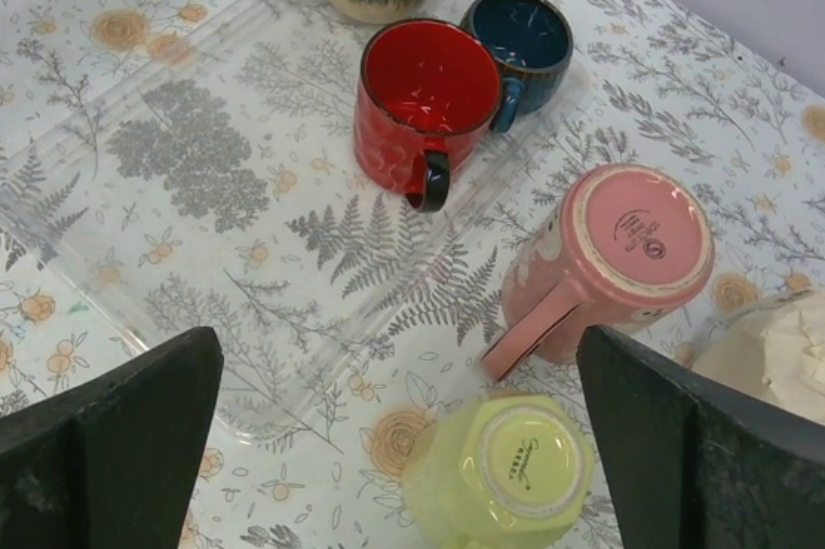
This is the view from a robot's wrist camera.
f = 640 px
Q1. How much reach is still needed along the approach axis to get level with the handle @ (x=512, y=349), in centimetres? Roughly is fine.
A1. Approximately 11 cm.

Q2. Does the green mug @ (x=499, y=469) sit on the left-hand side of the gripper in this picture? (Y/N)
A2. N.

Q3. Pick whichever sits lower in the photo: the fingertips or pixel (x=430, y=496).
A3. Pixel (x=430, y=496) is lower in the photo.

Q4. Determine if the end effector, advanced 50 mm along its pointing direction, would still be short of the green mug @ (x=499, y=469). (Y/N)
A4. N.

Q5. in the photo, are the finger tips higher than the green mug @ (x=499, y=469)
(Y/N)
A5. Y.

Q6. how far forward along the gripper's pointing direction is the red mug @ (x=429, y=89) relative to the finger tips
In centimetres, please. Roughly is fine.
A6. Roughly 30 cm ahead of the tips.

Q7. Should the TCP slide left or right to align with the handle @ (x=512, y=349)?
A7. Looks like right.

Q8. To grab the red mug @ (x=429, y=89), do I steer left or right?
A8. Right.

